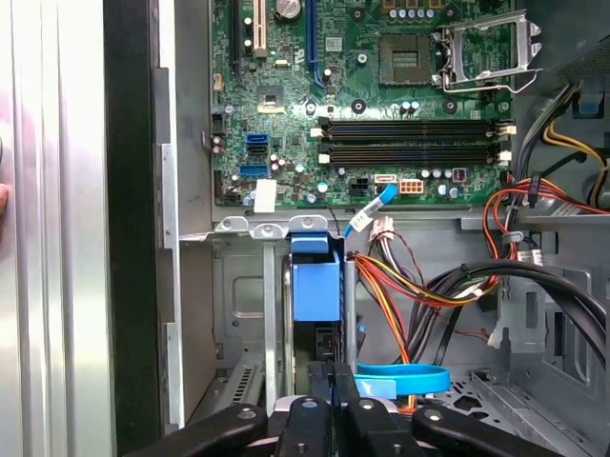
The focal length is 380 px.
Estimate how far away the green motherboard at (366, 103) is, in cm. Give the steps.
Real span ≈ 24.5 cm
Opposite edges: (213, 103), (510, 103)
Apparent span = 510 − 213 = 297 px
Distance = focal length × real span / apparent span = 380 × 24.5 / 297 = 31.3 cm
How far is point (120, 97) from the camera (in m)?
0.15
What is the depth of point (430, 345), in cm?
32.6
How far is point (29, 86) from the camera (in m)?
0.33
